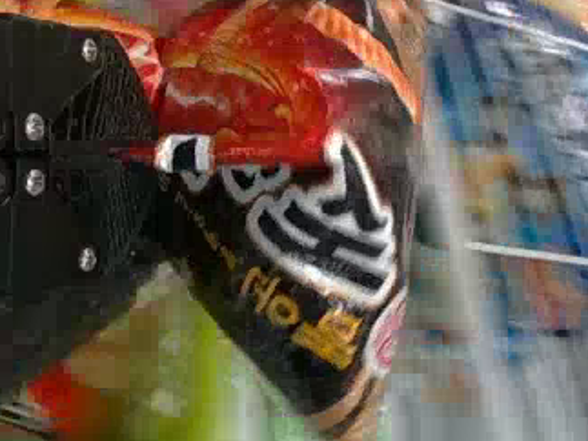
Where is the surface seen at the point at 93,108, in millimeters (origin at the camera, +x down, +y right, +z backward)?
(-24, -42, -160)

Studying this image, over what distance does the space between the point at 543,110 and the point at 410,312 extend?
0.168 m

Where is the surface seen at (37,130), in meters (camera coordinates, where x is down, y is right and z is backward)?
(-0.017, -0.047, -0.140)

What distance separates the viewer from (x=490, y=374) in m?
0.256

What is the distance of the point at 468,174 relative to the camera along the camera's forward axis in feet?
1.612

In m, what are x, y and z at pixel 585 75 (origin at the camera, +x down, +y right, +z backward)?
(-0.097, 0.195, -0.454)

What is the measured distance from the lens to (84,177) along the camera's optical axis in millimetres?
156

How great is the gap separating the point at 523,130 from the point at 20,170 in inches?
15.26

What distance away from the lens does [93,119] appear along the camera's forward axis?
160mm

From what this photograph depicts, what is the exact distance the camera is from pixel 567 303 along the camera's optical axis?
426 mm

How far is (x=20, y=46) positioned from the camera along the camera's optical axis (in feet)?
0.446

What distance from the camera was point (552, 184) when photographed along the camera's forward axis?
1.435 ft

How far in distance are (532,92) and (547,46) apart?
1.40 inches

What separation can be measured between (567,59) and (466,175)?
0.106 metres

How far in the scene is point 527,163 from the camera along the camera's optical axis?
1.493 feet

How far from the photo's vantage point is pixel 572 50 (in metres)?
0.465
